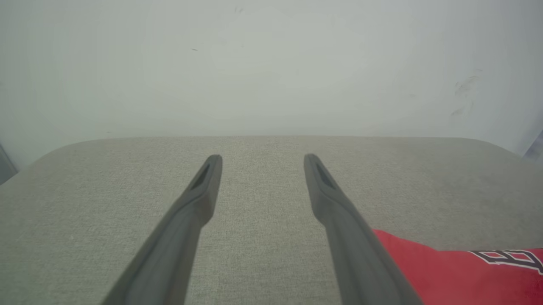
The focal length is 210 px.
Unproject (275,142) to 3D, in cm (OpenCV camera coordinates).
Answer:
(0.9, -0.4, 44.3)

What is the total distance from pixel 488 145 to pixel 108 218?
2.631ft

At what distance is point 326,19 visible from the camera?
0.521 meters

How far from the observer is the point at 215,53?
526mm

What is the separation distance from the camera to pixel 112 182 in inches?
11.85

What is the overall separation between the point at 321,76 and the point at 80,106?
667mm

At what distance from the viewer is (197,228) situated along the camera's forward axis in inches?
2.95

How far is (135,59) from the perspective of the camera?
0.509 m

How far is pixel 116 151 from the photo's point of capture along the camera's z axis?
0.387 metres

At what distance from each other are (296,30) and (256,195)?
43.8 centimetres

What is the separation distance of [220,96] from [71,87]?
386 mm

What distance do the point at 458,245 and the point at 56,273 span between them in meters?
0.442

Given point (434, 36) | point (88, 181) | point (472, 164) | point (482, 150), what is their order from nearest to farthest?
1. point (88, 181)
2. point (472, 164)
3. point (482, 150)
4. point (434, 36)

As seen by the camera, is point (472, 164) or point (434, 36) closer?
point (472, 164)

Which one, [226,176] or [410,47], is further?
[410,47]

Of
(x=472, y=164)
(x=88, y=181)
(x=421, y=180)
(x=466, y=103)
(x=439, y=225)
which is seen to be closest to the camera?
(x=439, y=225)

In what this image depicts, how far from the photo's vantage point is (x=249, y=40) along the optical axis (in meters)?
0.522

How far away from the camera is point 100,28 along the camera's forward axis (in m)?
0.468

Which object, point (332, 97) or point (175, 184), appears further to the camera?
point (332, 97)

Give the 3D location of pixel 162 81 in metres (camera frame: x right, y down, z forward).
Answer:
(-0.287, -0.166, 0.540)

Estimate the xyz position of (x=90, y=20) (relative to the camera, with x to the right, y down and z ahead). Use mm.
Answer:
(-419, -289, 457)

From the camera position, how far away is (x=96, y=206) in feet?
0.849

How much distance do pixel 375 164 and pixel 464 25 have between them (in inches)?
21.95
